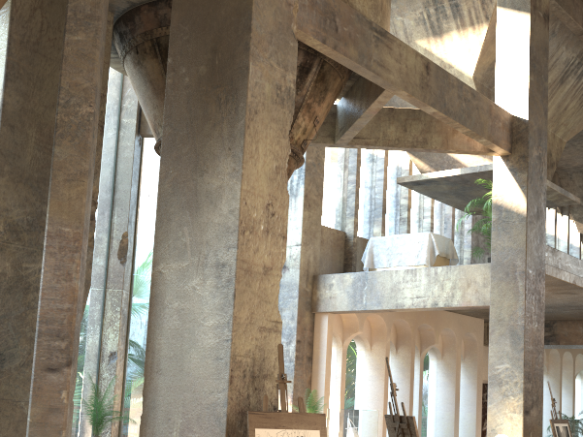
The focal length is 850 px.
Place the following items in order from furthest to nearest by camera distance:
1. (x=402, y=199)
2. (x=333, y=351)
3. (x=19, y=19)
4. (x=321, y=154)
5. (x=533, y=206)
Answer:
(x=333, y=351), (x=402, y=199), (x=321, y=154), (x=533, y=206), (x=19, y=19)

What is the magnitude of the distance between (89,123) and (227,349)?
2514mm

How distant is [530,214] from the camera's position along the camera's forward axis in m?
13.2

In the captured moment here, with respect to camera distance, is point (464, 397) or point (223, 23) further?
point (464, 397)

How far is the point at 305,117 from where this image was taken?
11244 mm

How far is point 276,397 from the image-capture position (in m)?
7.48

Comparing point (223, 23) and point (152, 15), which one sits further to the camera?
point (152, 15)

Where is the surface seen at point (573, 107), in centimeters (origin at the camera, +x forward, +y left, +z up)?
(1866, -623, 247)

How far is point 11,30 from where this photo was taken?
10.0 m

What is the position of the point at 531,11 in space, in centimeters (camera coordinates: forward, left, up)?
(1381, -387, 334)

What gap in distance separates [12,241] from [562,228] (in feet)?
64.3

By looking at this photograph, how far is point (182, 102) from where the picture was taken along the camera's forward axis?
815 cm

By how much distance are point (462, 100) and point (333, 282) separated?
15.9 feet

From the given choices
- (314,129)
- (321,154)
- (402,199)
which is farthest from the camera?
(402,199)

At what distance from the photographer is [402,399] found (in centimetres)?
1787

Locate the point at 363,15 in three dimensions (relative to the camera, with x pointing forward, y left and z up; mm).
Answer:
(10628, -889, 2460)

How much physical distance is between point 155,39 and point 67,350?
183 inches

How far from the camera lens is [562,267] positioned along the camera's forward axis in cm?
1461

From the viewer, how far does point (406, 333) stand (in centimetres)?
1812

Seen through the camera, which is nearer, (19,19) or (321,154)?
(19,19)

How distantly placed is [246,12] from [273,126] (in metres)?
1.02

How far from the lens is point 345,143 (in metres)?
13.5

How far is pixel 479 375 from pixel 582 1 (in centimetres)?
892
